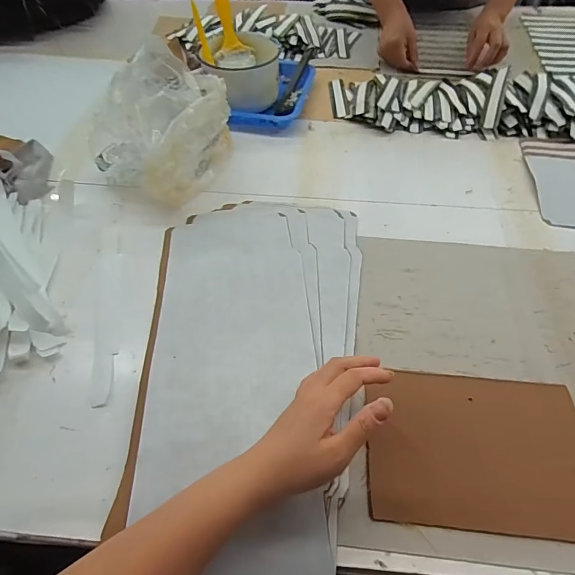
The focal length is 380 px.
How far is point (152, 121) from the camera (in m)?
0.488
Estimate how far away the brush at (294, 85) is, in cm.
72.9
